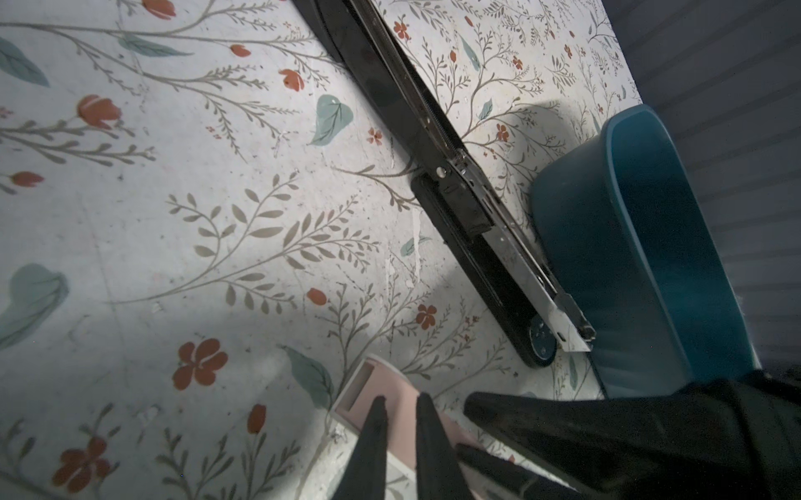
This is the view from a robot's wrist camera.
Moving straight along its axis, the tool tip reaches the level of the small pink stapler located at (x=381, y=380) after 1.7 cm.
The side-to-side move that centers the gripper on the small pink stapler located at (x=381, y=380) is 0.7 cm to the left.
